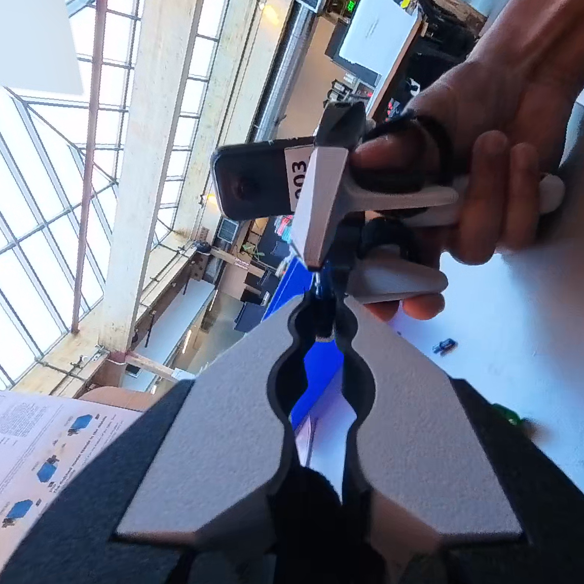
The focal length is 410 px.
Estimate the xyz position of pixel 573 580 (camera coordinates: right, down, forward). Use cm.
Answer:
(4.0, 4.1, 5.0)

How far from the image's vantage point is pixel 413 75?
3.247 metres

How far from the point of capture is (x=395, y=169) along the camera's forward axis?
0.170 m

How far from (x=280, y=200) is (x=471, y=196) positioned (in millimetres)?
123

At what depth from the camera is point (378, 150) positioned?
0.550 feet

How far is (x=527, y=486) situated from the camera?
6.4 centimetres

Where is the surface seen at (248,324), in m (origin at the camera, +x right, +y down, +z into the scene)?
(-0.433, 0.379, 4.334)

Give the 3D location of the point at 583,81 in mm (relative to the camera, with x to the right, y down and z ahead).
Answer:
(154, -108, 217)

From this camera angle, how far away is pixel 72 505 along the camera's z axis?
2.65 inches

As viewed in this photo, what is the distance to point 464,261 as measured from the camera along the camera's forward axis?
8.13 inches

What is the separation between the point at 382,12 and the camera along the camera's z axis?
3.593m

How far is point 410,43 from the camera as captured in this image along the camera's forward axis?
7.836ft

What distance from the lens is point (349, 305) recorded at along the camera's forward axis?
125 mm
